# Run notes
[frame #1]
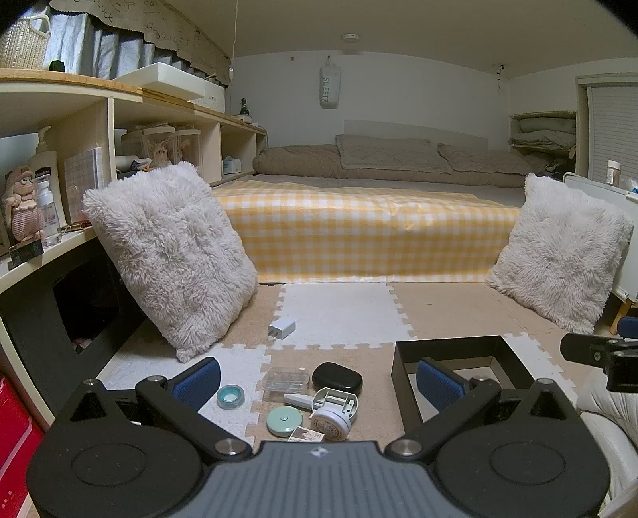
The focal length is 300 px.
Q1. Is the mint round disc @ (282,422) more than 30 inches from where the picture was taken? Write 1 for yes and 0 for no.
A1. 0

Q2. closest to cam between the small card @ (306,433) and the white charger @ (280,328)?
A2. The small card is nearer.

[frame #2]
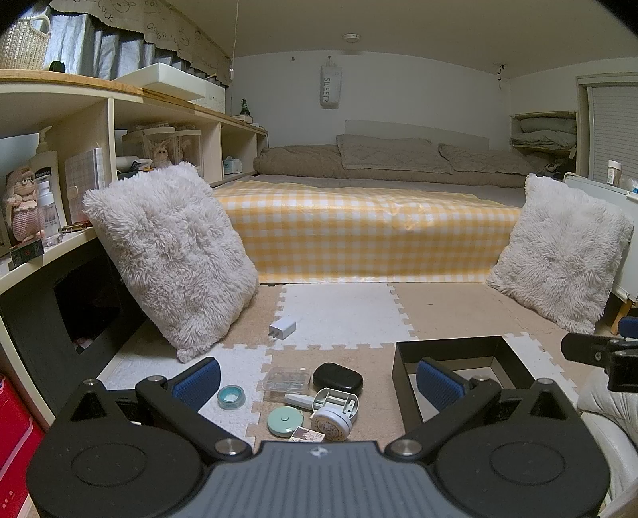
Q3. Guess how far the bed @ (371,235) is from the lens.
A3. That's 29 inches.

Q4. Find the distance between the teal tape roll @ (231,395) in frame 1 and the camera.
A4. It's roughly 17 inches from the lens.

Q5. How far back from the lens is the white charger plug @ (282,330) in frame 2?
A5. About 23 inches.

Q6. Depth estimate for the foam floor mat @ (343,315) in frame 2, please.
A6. 26 inches or so.

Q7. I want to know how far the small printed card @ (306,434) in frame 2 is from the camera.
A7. Roughly 14 inches.

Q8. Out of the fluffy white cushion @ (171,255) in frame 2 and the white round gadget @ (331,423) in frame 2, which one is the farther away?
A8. The fluffy white cushion lies farther out.

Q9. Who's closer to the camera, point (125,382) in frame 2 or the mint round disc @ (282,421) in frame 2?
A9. The mint round disc @ (282,421) in frame 2, I think.

